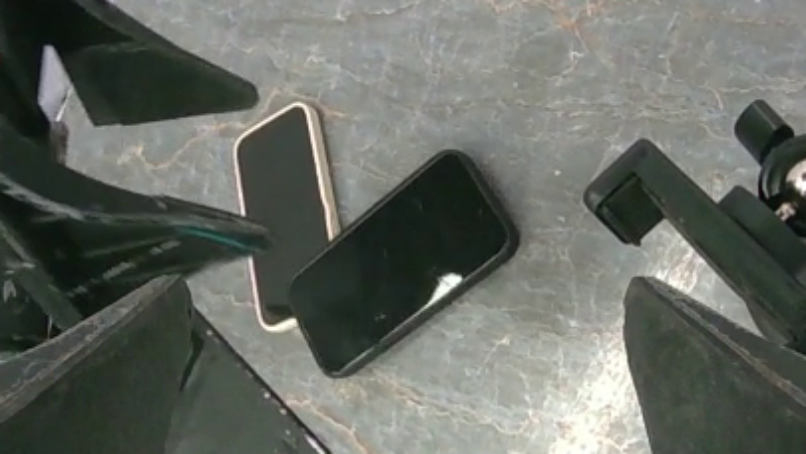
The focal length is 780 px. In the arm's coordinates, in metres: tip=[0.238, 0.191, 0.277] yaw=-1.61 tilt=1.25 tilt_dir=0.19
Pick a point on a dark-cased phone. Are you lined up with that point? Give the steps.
Dark-cased phone: pixel (281, 156)
Spot straight below the gripper: (741, 373)
Gap right in the image ≈ -0.286 m
Gap up in the image ≈ 0.164 m
Image right, in the arm's axes = (cos(yaw), sin(yaw)) = (cos(-1.61), sin(-1.61)) = (-0.039, -0.999)
Image up, in the arm's axes = (-sin(yaw), cos(yaw)) = (0.999, -0.039)
Move = gap right × image right + gap up × image up = -0.286 × (-0.039, -0.999) + 0.164 × (0.999, -0.039) = (0.175, 0.279) m
Goal = tip + move = (0.238, 0.191) + (0.175, 0.279) = (0.413, 0.470) m
Distance to move = √(0.175² + 0.279²) = 0.329 m
Lined up (within 0.02 m)? 0.329 ≥ 0.02, so no
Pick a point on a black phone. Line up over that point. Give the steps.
Black phone: pixel (440, 233)
Spot straight below the gripper: (741, 373)
Gap right in the image ≈ -0.154 m
Gap up in the image ≈ 0.087 m
Image right, in the arm's axes = (cos(yaw), sin(yaw)) = (cos(-1.61), sin(-1.61)) = (-0.039, -0.999)
Image up, in the arm's axes = (-sin(yaw), cos(yaw)) = (0.999, -0.039)
Move = gap right × image right + gap up × image up = -0.154 × (-0.039, -0.999) + 0.087 × (0.999, -0.039) = (0.093, 0.150) m
Goal = tip + move = (0.238, 0.191) + (0.093, 0.150) = (0.331, 0.341) m
Distance to move = √(0.093² + 0.150²) = 0.176 m
Lined up before moving (within 0.02 m)? 0.176 ≥ 0.02, so no
